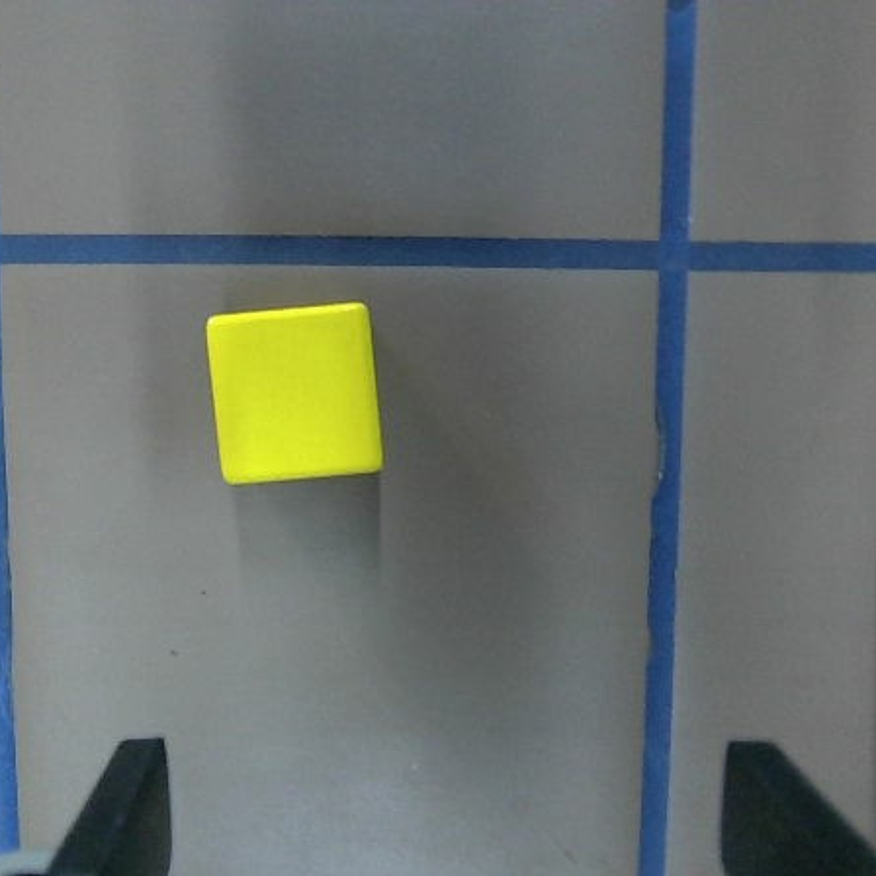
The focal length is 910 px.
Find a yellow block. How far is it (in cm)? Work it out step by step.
Location: (292, 392)
Edge pixels: (286, 307), (303, 480)
Span in pixels = √((303 − 286)² + (480 − 307)²) = 174 px
Actual span ≈ 5.1 cm
Distance from the camera = focal length × actual span ÷ span in pixels = 910 × 5.1 ÷ 174 = 26.7 cm
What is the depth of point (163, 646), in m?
0.326
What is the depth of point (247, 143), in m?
0.311
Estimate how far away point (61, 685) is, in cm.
32.6
